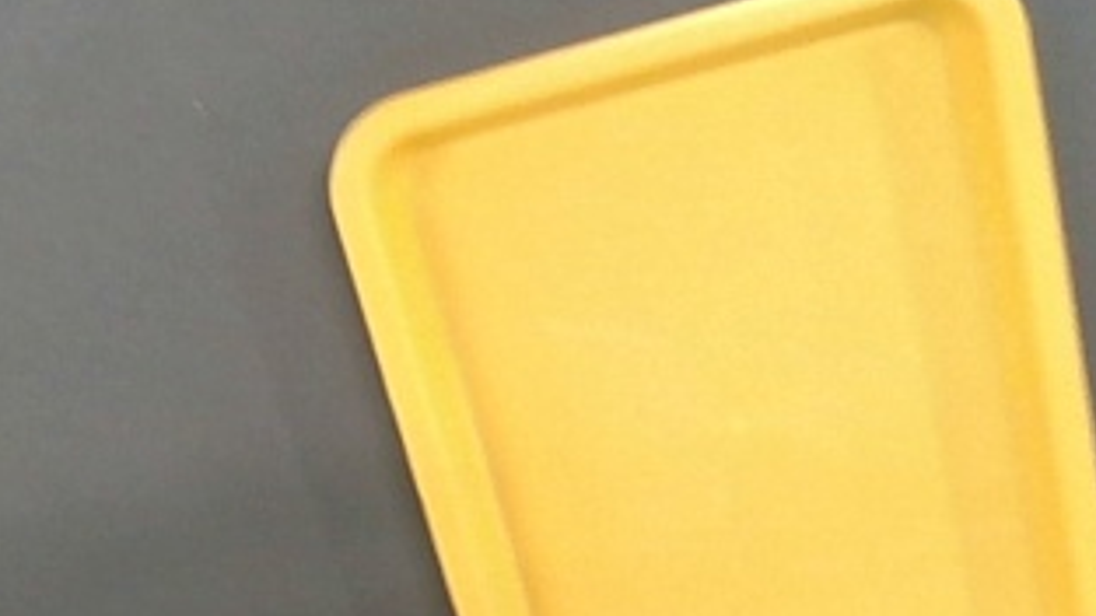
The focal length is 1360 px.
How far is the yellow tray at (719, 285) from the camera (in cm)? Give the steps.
Actual size ≈ 26.5 cm
Opposite edges: (423, 500), (1076, 326)
Size in pixels = √((1076 - 423)² + (500 - 326)²) = 676 px
Distance from the camera = focal length × actual size / size in pixels = 1360 × 26.5 / 676 = 53.3 cm
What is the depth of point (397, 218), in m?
0.535
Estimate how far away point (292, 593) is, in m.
0.602
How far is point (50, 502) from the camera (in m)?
0.594
